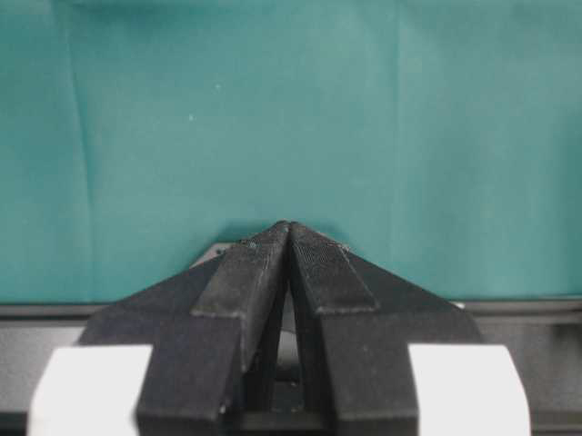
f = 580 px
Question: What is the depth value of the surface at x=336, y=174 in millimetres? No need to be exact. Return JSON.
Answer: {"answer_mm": 461}

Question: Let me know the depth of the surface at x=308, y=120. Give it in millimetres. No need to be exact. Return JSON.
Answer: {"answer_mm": 451}

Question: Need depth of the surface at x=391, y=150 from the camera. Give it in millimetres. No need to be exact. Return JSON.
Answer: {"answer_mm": 457}

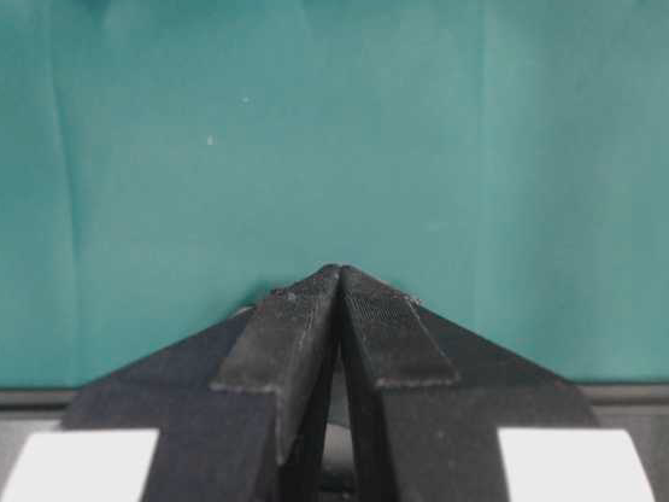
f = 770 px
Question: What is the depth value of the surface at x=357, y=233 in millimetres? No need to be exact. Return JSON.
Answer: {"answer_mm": 348}

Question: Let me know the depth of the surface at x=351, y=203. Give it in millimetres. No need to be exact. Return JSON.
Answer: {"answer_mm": 346}

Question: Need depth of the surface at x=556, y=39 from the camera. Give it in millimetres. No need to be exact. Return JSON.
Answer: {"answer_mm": 338}

